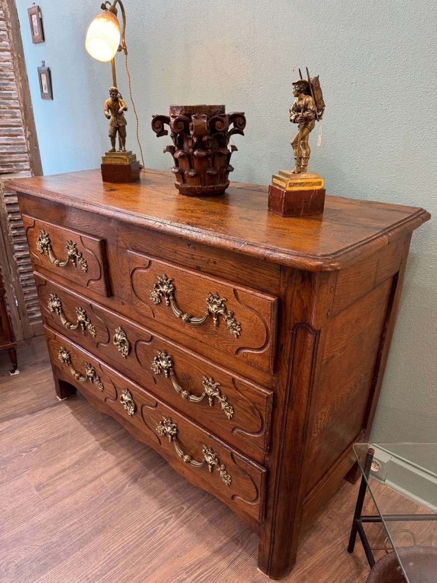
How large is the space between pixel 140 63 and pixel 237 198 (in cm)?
93

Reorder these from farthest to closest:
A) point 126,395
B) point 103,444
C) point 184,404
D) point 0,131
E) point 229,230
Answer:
point 0,131 → point 103,444 → point 126,395 → point 184,404 → point 229,230

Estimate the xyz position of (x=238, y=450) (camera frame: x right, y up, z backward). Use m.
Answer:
(0.05, -0.40, -1.01)

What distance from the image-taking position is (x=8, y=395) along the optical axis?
6.13 feet

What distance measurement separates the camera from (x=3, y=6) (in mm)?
1871

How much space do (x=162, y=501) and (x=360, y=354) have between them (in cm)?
84

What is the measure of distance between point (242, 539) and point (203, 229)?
0.98 meters

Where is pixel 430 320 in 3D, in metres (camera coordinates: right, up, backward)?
(0.62, -0.09, -1.17)

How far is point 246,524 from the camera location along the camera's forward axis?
1219 mm

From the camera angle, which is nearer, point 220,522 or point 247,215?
point 247,215

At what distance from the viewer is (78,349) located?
1.49m

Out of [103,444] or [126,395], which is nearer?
[126,395]

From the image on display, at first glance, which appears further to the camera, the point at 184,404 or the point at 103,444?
the point at 103,444

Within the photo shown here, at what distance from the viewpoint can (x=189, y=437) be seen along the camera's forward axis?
1146 millimetres

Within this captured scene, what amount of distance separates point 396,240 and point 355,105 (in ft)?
1.39

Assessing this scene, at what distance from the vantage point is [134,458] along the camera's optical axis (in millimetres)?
1525

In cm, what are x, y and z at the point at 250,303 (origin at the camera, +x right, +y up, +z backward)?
(6, -2, -82)

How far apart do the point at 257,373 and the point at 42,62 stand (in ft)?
7.28

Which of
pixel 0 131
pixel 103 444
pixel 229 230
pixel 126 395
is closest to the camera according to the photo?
pixel 229 230

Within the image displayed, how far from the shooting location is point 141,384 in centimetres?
126

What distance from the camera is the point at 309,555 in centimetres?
118

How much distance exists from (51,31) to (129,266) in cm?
169

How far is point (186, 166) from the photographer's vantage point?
1.11 m
